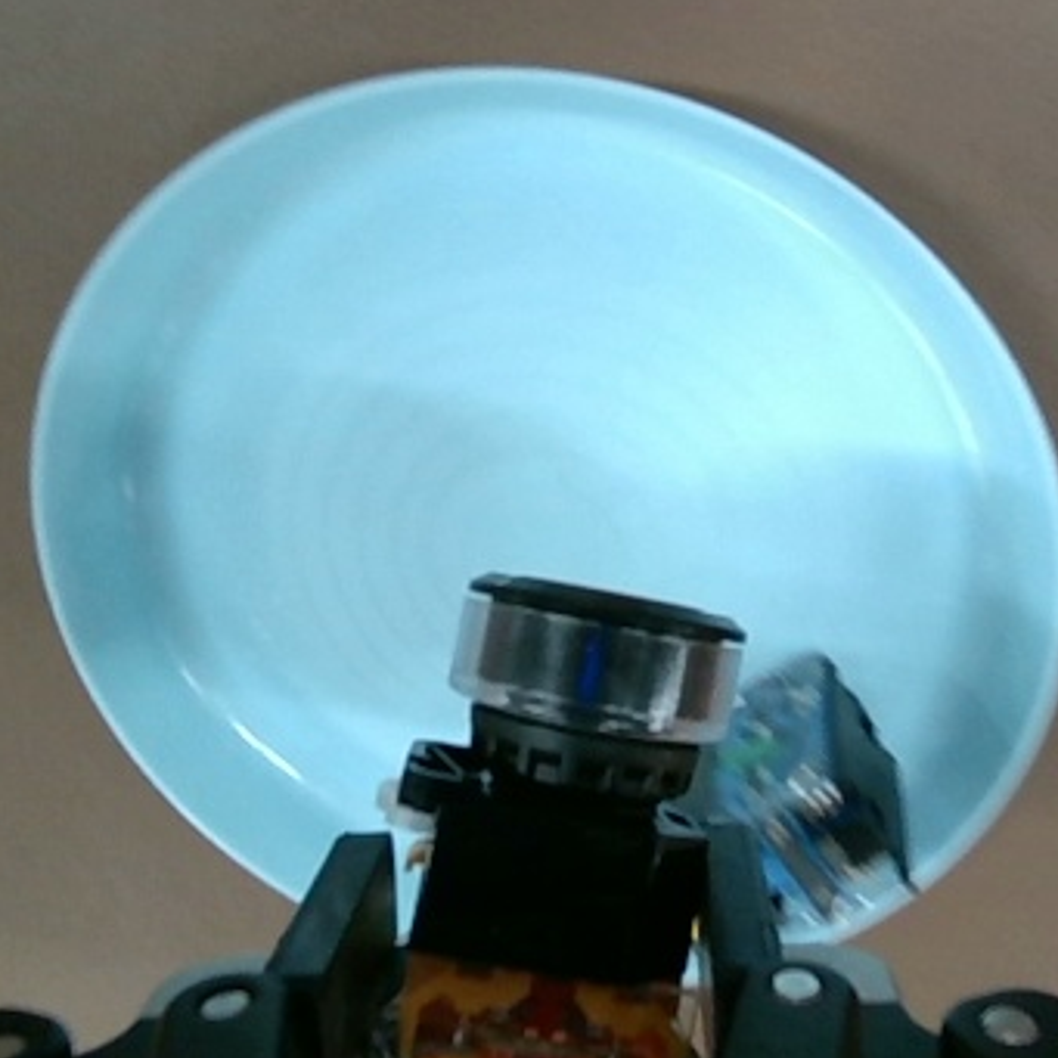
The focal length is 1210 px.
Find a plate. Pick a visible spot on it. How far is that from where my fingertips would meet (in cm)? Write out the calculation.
Where the fingertips would meet: at (545, 896), depth ≈ 16.4 cm
Plate: at (448, 327), depth ≈ 21.0 cm
Forward = object depth - fingertip depth = 21.0 - 16.4 = 4.6 cm
Right of the fingertips ≈ -2.0 cm
Down from the fingertips ≈ -8.2 cm
Total distance = sqrt(forward^2 + right^2 + down^2) = sqrt(4.6^2 + (-2.0)^2 + (-8.2)^2) = 9.6 cm
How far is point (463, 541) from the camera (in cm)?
22.7
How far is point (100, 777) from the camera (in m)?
0.27
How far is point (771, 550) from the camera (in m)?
0.22
